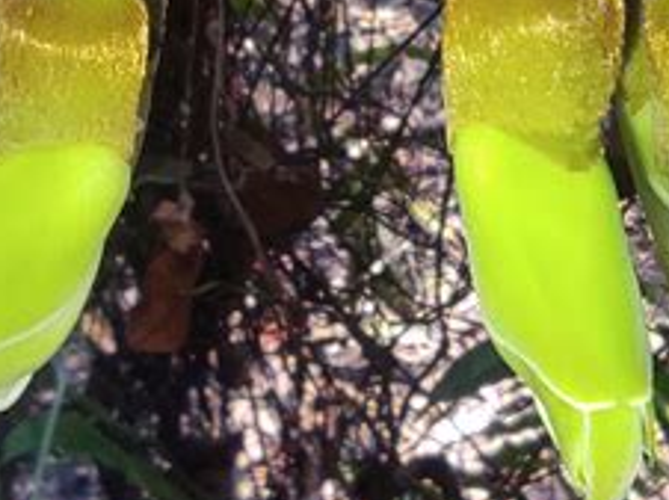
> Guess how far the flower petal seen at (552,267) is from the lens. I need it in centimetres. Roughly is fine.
21
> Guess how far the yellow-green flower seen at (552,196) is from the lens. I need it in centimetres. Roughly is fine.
22
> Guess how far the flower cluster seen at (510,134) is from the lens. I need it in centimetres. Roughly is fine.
22
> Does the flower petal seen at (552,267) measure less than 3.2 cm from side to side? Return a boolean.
true
